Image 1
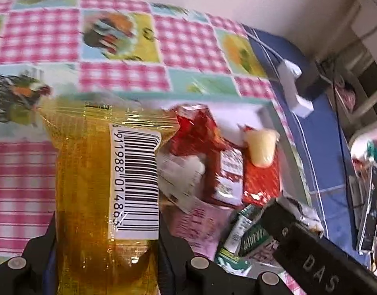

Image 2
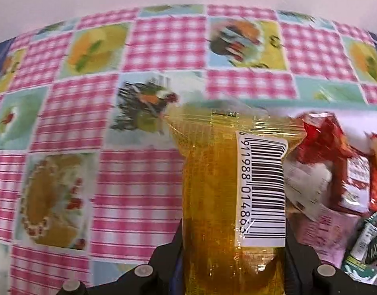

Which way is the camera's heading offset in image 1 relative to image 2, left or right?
Right.
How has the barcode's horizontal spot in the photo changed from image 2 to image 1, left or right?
Left.
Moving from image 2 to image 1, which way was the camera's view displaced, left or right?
Right.
